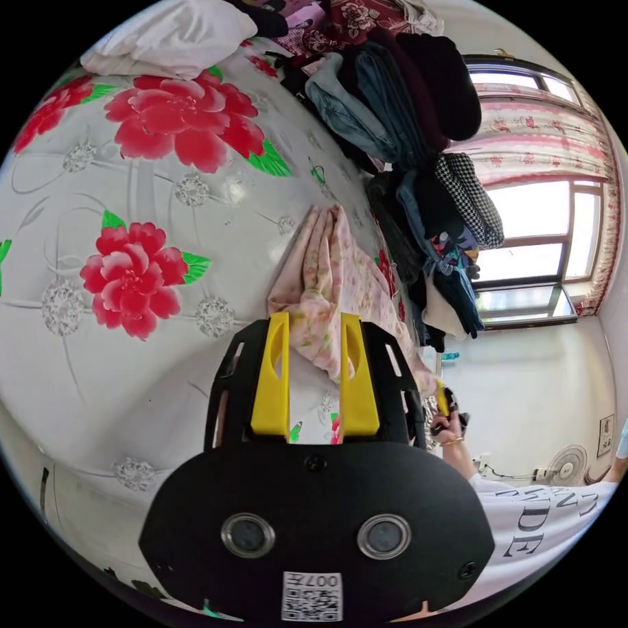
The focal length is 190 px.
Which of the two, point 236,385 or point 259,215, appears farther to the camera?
point 259,215

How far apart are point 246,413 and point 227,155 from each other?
226mm

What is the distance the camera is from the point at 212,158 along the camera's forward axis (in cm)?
13.6

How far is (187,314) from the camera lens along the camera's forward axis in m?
0.126

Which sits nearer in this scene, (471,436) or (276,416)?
(276,416)

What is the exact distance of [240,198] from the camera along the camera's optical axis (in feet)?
0.539

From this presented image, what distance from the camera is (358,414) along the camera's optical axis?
0.214 feet

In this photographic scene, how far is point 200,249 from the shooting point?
13.5 cm

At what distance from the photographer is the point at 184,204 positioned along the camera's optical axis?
0.122m

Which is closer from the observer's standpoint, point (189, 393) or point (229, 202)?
point (189, 393)

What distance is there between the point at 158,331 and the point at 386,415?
0.142m

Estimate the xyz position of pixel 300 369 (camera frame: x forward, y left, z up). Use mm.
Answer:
(213, 16, -63)

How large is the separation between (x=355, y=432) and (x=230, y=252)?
16.2 cm

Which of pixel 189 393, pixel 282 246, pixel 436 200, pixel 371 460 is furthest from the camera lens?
pixel 436 200

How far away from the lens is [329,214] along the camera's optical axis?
0.264m

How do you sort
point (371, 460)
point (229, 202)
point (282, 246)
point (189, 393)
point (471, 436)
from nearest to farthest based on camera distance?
point (371, 460), point (189, 393), point (229, 202), point (282, 246), point (471, 436)

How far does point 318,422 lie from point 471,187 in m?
0.589

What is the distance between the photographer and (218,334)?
0.473ft

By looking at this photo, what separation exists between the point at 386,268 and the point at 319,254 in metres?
0.345

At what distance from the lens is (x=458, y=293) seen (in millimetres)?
571

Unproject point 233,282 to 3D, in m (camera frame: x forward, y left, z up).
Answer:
(0.159, 0.070, 0.027)

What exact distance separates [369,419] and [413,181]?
0.526 meters

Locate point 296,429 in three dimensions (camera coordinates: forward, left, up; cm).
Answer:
(20.2, 2.1, -13.4)
